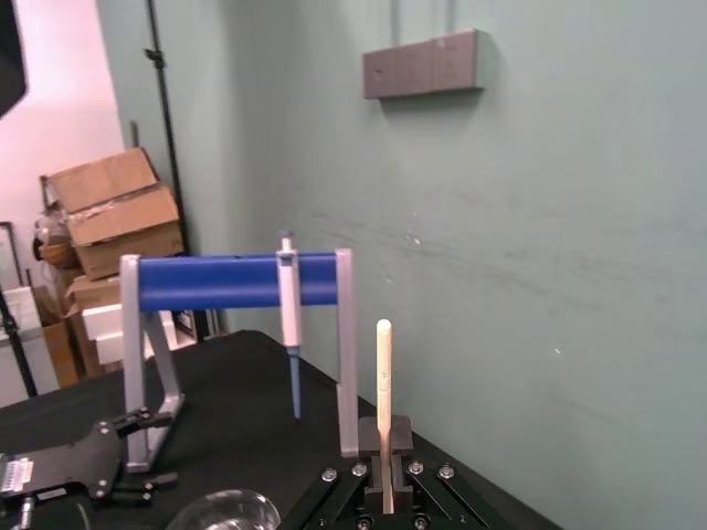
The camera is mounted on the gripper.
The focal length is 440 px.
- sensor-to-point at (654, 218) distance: 585 millimetres.
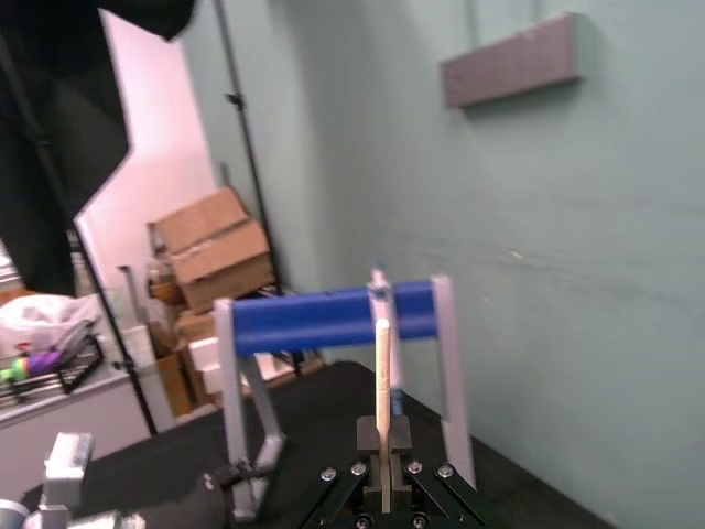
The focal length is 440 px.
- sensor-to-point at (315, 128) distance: 1383 millimetres.
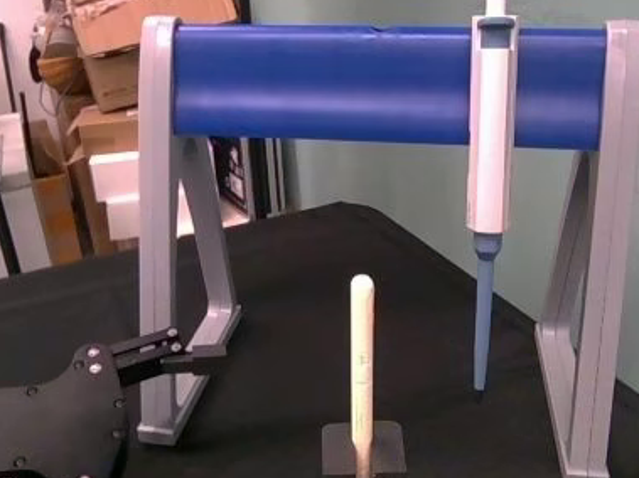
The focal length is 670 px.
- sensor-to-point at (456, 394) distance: 502 millimetres.
